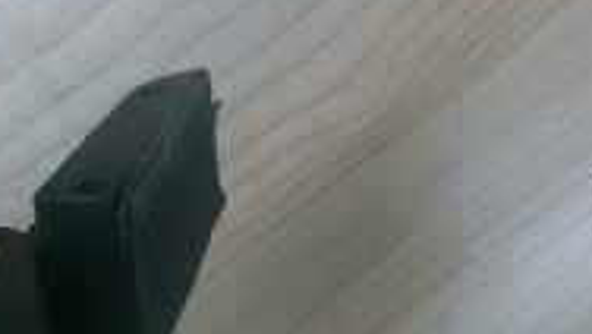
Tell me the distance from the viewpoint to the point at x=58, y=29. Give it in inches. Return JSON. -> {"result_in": 6.6}
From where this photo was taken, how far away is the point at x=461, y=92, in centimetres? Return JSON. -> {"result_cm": 16.3}
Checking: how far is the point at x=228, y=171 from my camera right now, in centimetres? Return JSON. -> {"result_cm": 16.3}
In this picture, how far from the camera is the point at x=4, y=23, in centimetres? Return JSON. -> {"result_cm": 16.7}
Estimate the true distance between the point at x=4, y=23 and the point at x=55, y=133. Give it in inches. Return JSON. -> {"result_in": 1.1}
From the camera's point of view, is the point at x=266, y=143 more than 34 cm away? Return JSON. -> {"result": false}
